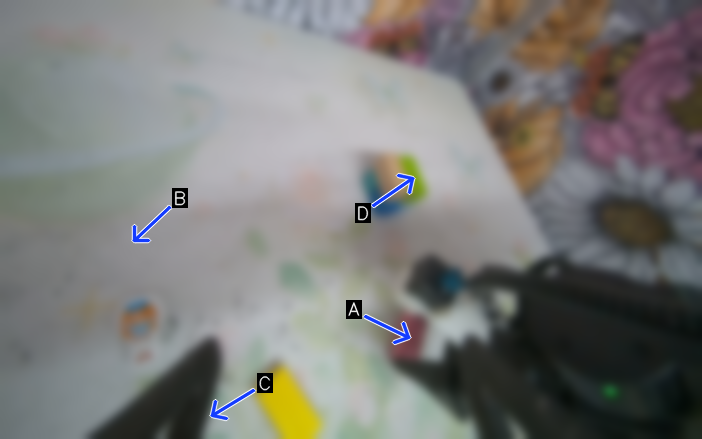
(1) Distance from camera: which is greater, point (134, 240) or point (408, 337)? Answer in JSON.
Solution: {"estimate": "point (408, 337)"}
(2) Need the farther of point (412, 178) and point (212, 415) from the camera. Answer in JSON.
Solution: {"estimate": "point (412, 178)"}
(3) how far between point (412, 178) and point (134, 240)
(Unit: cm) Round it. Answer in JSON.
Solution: {"estimate_cm": 33}
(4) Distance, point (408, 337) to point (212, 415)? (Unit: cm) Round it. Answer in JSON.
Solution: {"estimate_cm": 21}
